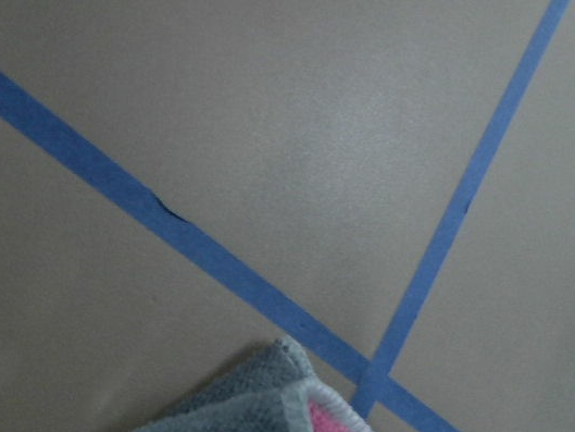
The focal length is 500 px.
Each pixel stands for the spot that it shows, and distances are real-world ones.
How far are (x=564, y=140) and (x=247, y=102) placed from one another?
167 millimetres

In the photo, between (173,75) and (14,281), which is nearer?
(14,281)

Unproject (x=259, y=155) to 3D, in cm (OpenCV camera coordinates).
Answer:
(-1.0, -2.1, 17.5)

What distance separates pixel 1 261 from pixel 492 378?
19.4 cm

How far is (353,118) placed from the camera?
0.20 metres

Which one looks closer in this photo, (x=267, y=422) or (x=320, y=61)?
(x=267, y=422)

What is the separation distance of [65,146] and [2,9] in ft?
0.14

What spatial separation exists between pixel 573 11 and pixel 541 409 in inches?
7.73

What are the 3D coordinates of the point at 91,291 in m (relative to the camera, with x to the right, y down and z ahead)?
(-0.058, 0.022, 0.147)

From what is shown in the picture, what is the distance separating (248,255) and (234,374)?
39 mm

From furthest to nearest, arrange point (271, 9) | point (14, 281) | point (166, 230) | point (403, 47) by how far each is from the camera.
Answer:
point (403, 47), point (271, 9), point (166, 230), point (14, 281)

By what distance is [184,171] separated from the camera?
16.3 centimetres

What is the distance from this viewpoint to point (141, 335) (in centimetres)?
15.2

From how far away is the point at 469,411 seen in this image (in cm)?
21.0

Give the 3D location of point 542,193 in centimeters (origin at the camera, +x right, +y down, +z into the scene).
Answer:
(11.9, -1.1, 24.1)

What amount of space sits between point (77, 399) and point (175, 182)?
0.07 meters

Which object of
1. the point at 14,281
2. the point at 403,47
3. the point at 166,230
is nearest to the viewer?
the point at 14,281

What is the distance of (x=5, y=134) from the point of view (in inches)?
5.50

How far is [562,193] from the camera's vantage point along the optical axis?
0.25 meters

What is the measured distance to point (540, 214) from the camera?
0.24 meters

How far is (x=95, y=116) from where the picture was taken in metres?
0.15

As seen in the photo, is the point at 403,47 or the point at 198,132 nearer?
the point at 198,132

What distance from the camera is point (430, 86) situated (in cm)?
21.4
